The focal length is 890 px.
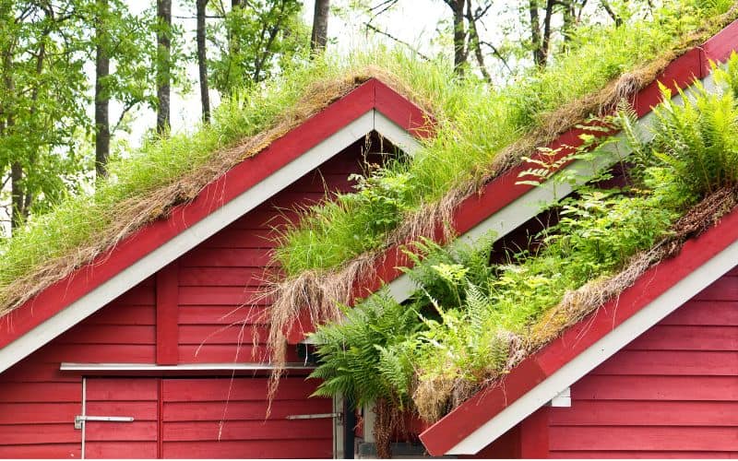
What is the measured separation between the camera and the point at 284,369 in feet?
27.1

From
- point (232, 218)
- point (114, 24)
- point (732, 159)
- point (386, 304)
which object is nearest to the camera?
point (732, 159)

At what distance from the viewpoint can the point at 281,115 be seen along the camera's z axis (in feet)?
27.5

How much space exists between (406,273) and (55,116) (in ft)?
45.7

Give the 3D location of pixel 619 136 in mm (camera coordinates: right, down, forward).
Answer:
(1950, -729, 6941)

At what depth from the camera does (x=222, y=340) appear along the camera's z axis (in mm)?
8289

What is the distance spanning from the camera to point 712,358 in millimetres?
5566

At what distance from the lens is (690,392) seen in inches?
218

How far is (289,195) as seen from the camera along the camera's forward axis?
8508mm

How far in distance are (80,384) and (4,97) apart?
12.2m

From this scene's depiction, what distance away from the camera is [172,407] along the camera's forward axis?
8367 mm

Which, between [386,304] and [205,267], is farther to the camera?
[205,267]

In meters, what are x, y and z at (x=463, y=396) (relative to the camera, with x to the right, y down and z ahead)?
(0.53, 0.94, 5.02)

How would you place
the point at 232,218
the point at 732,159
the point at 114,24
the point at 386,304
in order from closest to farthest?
the point at 732,159 < the point at 386,304 < the point at 232,218 < the point at 114,24

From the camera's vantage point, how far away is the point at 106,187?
8.66m

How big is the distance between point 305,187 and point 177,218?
4.67 feet

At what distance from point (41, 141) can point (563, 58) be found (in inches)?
529

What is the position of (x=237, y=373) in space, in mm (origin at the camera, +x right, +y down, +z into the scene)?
(-1242, 1355, 8422)

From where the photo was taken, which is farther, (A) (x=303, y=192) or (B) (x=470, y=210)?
(A) (x=303, y=192)

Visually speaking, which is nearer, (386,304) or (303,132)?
(386,304)

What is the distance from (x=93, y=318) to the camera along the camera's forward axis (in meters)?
8.20

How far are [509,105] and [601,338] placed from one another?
2967 millimetres

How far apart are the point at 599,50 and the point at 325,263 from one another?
3.06m
